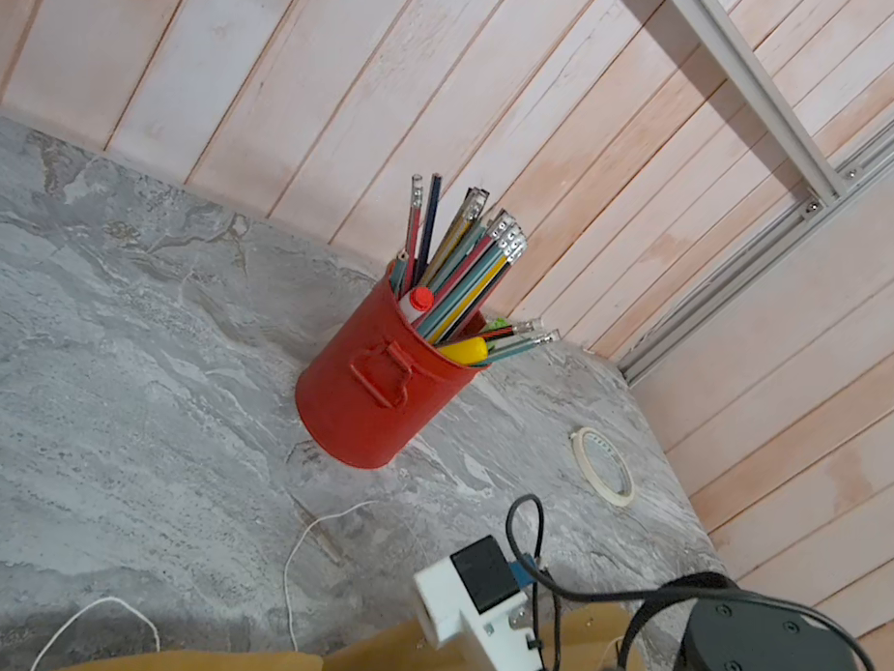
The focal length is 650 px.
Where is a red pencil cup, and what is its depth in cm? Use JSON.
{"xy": [380, 382], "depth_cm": 42.4}
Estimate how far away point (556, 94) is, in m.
0.647
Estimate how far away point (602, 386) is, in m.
0.872
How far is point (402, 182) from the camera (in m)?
0.648
